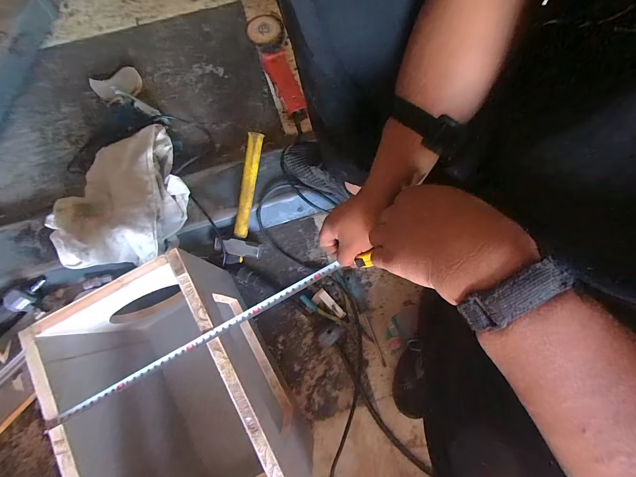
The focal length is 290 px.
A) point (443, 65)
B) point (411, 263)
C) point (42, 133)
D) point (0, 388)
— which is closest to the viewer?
point (411, 263)

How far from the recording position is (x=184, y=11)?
87.1cm

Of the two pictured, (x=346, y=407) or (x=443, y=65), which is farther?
(x=346, y=407)

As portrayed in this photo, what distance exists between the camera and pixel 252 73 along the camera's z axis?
82.3 centimetres

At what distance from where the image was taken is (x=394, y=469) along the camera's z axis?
60.5 cm

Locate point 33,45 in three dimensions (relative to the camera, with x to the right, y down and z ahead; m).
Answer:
(-0.782, -0.531, 0.810)

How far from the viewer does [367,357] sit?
658 mm

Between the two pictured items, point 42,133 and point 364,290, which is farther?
point 42,133

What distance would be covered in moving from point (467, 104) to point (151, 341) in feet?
2.294

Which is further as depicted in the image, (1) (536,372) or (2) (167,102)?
(2) (167,102)

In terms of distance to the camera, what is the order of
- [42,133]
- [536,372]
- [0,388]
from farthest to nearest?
1. [42,133]
2. [0,388]
3. [536,372]

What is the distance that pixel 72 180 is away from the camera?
2.448 feet

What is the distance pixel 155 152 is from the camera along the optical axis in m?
0.659

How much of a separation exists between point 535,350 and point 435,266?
77 mm

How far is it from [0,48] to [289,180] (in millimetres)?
826

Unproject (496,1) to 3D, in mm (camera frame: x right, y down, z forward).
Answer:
(143, -190, 237)

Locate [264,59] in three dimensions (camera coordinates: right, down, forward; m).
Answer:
(-0.140, -0.468, 0.772)

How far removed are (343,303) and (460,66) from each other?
20.05 inches

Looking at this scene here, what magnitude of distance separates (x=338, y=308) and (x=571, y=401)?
50.8cm

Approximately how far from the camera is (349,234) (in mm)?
379

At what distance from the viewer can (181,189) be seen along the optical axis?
2.139 ft

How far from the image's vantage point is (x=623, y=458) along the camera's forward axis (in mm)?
156

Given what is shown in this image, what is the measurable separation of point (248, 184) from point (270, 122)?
0.226 m
